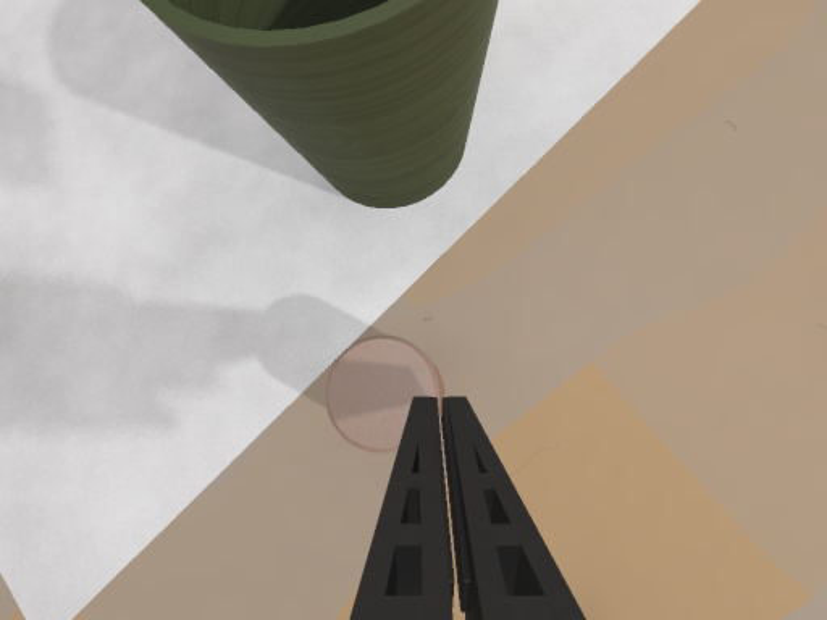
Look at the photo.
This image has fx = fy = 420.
Is the cylinder right of the gripper or left of it? Answer in a sentence.
To reach the cylinder, the hand has to go left.
What's the vertical misalignment between the gripper heading and the cup, seen in the wrist cam? Answer in a sentence.
Viewed through the wrist-mounted camera, the cup is displaced vertically from the gripper's boresight by 2.5 inches up.
Is the cup on the left or right of the gripper as seen in the photo? Answer in a sentence.
To grasp the cup, the jaws have to slide left.
How far are the tips of the gripper jaws from the point at column 558, row 260? Answer in a sentence.
Measured from the fingertips, the point at column 558, row 260 is 2.6 inches away.
Relative to the gripper, how far over to the left or right is the point at column 486, row 377? Answer in a sentence.
The side-to-side move that centers the gripper on the point at column 486, row 377 is 0.7 inches right.
Which side of the fingers is the point at column 501, row 259 on, and how far over? Answer in a sentence.
Lining my fingers up with the point at column 501, row 259 takes a sideways move of 0.9 inches right.
